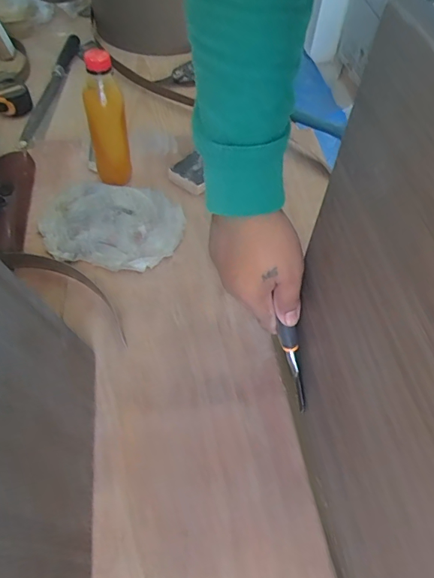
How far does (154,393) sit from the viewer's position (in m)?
0.458

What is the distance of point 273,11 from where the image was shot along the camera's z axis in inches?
11.69

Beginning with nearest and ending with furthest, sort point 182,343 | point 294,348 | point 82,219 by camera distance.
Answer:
point 294,348 → point 182,343 → point 82,219

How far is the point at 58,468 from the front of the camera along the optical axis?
0.352m

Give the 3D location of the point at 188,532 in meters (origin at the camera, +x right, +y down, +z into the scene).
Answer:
(-0.025, 0.213, 0.387)

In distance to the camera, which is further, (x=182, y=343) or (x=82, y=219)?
(x=82, y=219)

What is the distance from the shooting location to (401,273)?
244mm

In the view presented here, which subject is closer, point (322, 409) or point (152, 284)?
point (322, 409)

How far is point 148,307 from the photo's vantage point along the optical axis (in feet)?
1.722

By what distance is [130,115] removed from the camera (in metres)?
0.827

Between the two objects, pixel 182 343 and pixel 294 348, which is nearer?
pixel 294 348

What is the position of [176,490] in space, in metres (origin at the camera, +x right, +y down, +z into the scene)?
(-0.037, 0.183, 0.403)

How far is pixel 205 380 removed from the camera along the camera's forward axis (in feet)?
1.555

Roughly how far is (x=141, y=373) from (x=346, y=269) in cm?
25.4

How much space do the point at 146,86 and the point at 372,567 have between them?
2.567 ft

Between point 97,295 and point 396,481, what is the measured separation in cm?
37.4

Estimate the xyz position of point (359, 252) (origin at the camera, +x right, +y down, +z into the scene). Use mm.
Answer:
(95, -24, 295)

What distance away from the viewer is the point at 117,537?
38.3 cm

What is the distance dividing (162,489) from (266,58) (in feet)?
1.201

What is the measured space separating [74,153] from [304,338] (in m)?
0.493

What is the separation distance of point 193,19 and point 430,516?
342 millimetres

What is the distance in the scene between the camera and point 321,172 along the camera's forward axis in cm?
70.5

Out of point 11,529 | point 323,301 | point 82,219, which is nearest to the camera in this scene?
point 11,529
